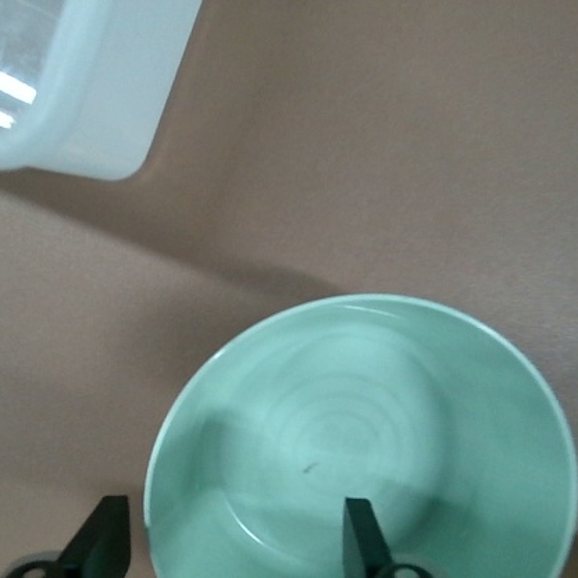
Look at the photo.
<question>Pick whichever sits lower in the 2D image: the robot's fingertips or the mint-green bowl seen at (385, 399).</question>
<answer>the robot's fingertips</answer>
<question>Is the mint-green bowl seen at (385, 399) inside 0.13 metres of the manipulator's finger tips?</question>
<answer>yes</answer>
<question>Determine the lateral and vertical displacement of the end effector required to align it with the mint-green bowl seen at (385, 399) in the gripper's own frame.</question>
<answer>right by 0.051 metres; up by 0.039 metres</answer>
